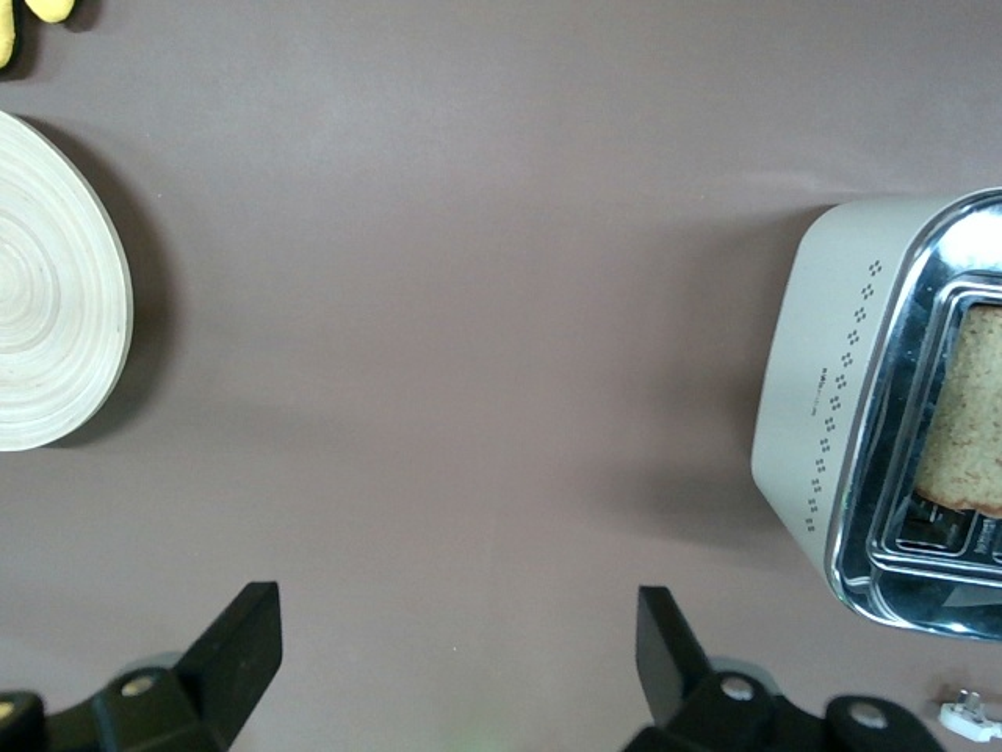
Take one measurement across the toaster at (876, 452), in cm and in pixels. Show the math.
Real size ~ 26.0 cm
Edges: (876, 199), (876, 622)
Size in the image = 622 - 199 = 423 px
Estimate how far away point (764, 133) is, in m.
0.451
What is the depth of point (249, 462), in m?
0.560
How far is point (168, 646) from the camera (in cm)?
62.2
